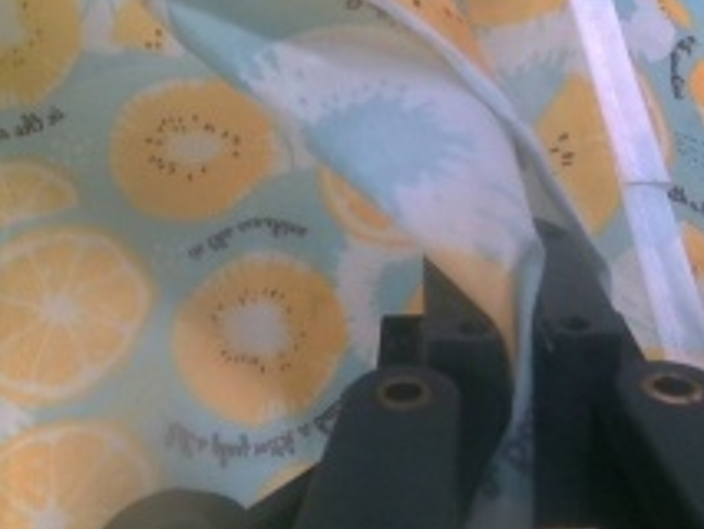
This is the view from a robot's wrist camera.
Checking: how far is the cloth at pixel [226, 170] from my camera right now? About 174 millimeters from the camera.
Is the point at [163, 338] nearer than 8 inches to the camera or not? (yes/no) yes
